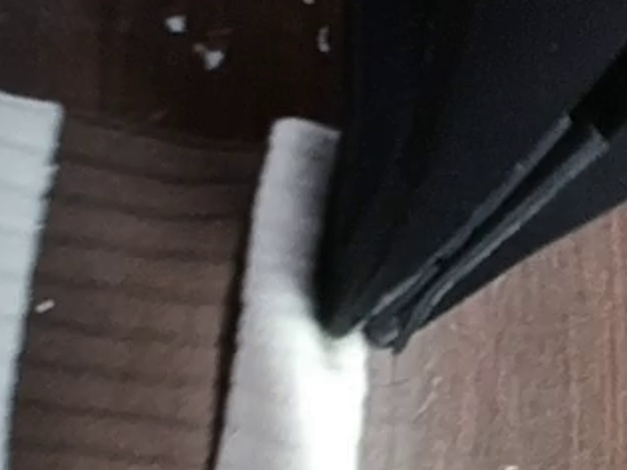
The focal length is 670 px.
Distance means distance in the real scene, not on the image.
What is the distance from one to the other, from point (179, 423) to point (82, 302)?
0.088ft

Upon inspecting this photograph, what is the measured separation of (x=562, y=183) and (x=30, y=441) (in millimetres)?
88

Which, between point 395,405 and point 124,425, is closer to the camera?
point 124,425

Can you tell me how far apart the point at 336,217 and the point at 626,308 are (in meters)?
0.108

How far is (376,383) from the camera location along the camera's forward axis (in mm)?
130

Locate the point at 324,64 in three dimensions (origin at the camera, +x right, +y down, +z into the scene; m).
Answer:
(0.002, -0.033, 0.128)

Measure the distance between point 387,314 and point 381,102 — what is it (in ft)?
0.110

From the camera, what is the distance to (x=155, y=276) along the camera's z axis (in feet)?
0.358

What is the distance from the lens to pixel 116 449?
104 mm

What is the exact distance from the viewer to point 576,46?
6.2cm

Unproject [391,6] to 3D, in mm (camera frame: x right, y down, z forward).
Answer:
(13, -36, 102)

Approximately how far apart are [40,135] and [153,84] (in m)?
0.022

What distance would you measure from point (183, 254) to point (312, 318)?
0.080 feet

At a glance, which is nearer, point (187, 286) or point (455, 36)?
point (455, 36)

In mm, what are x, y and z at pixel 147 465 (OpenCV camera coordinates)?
(-28, 39, 106)

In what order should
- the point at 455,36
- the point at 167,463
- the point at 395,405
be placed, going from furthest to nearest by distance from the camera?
the point at 395,405 > the point at 167,463 > the point at 455,36

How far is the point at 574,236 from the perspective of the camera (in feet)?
0.533

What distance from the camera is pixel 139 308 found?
107mm

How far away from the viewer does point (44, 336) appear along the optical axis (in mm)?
99

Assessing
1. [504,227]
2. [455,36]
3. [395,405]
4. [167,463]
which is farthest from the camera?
[395,405]

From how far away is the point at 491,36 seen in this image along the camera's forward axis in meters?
0.062

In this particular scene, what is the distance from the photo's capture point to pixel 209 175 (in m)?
0.115

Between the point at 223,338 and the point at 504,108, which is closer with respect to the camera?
the point at 504,108
